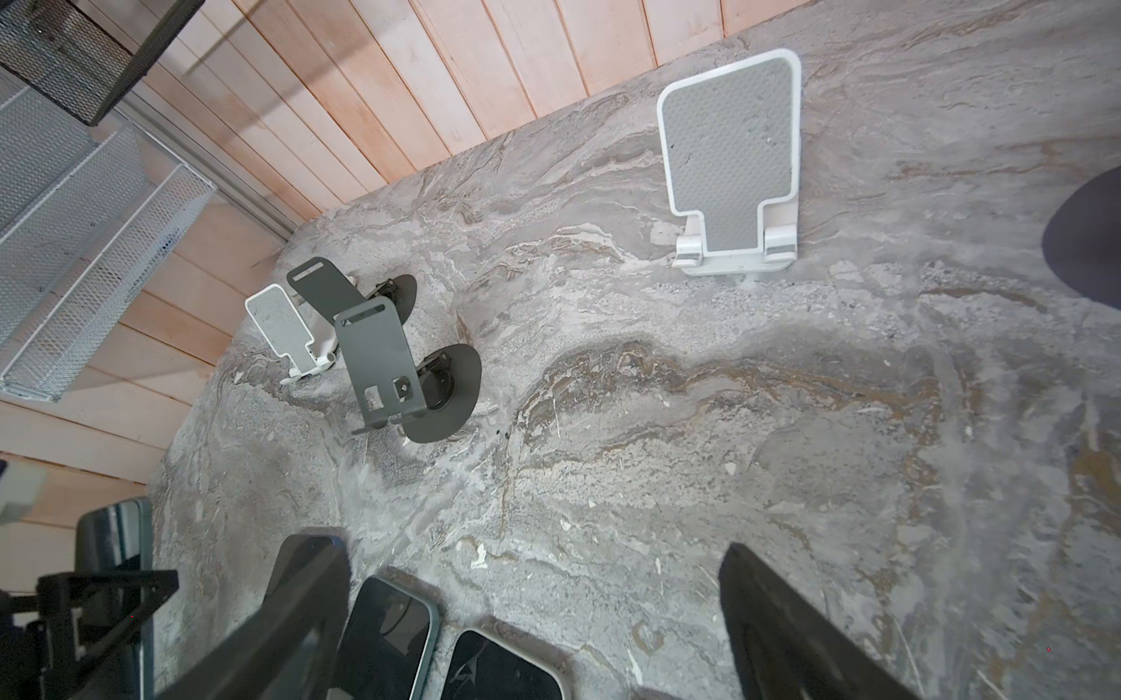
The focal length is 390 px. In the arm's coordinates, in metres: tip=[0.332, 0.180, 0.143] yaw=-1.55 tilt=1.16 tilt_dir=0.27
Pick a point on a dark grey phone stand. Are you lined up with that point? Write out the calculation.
Dark grey phone stand: at (441, 402)
Going straight down, the gripper lands at: (664, 604)
Offset right in the picture ≈ -0.152 m
Offset up in the picture ≈ 0.138 m
Picture right, in the arm's axes = (cos(yaw), sin(yaw)) = (cos(-1.55), sin(-1.55)) = (0.021, -1.000)
Picture up, in the arm's axes = (-sin(yaw), cos(yaw)) = (1.000, 0.021)
Move = offset right * picture right + offset up * picture up = -0.152 * (0.021, -1.000) + 0.138 * (1.000, 0.021) = (0.135, 0.155) m
New position = tip + move = (0.332, 0.180) + (0.135, 0.155) = (0.467, 0.335) m
Distance to move = sqrt(0.135^2 + 0.155^2) = 0.206 m
Lined up (within 0.02 m)? 0.206 >= 0.02, so no
